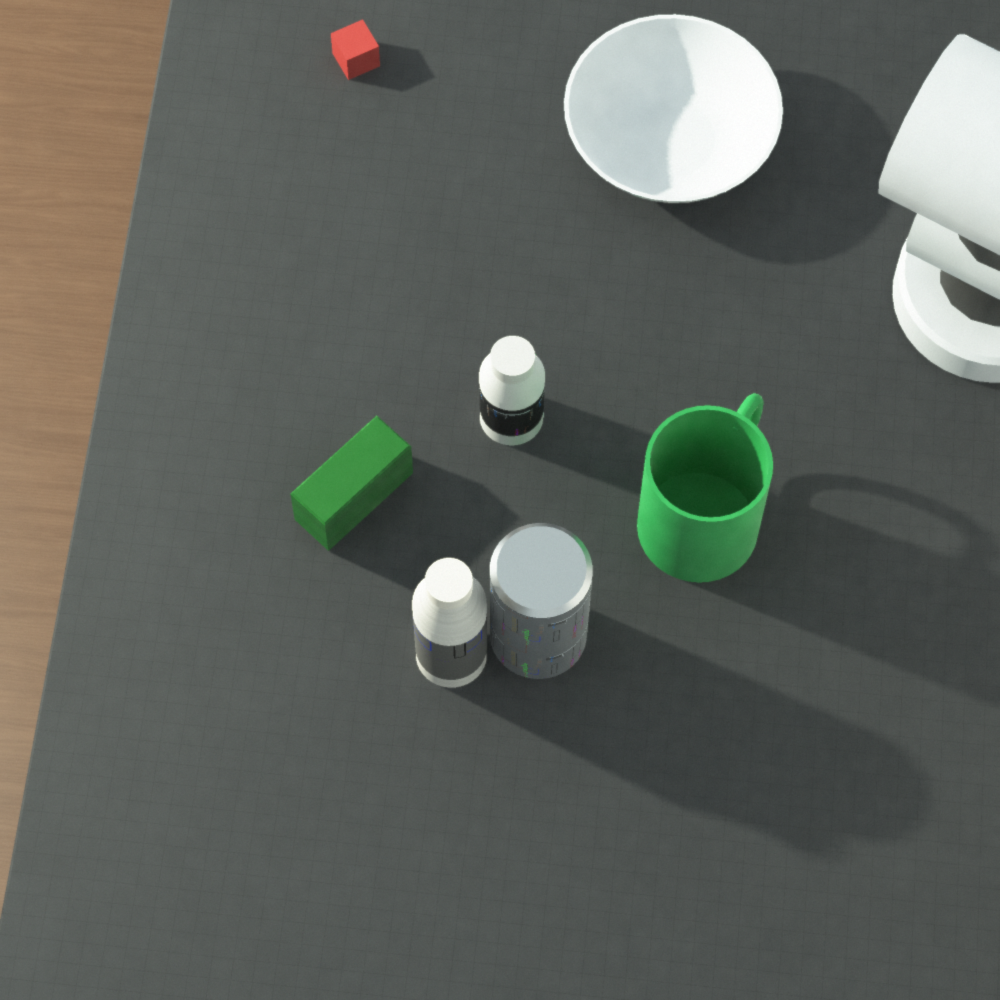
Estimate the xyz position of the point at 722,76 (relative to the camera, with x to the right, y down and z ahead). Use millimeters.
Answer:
(165, -314, 1967)

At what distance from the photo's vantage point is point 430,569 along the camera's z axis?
1682mm

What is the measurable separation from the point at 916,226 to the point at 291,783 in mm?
563

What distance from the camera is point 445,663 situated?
68.88 inches

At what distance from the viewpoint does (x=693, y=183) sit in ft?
6.382

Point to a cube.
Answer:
(355, 49)

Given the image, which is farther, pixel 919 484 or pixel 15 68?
pixel 15 68

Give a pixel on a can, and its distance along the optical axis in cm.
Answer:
(539, 600), 168.6 cm

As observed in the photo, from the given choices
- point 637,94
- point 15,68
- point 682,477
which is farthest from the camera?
point 15,68

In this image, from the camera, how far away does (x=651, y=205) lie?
1.944 meters

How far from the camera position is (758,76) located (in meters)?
1.946

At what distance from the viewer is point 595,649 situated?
180.3cm

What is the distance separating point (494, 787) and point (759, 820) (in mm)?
177

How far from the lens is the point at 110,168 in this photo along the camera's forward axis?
9.528ft

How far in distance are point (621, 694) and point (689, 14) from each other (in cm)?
55.0

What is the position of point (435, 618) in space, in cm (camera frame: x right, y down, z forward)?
(-4.1, 7.6, 169.7)

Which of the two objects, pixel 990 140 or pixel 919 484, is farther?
pixel 919 484

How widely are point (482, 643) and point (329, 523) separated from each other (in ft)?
0.451

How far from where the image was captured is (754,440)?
1.765 m
